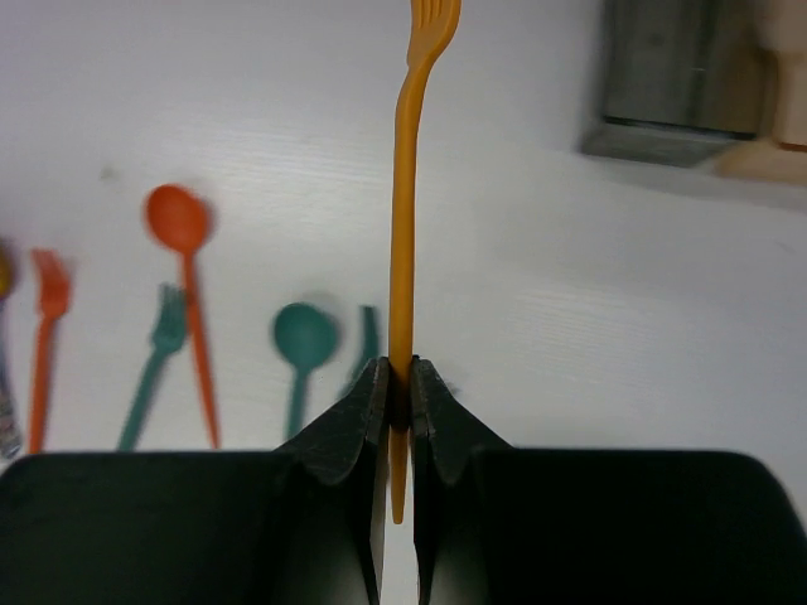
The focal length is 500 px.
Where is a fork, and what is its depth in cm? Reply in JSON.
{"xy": [169, 333], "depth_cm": 32.8}
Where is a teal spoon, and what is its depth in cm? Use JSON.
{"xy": [307, 334], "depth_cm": 30.9}
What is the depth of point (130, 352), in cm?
33.4
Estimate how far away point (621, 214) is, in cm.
30.3
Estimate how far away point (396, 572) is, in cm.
31.4
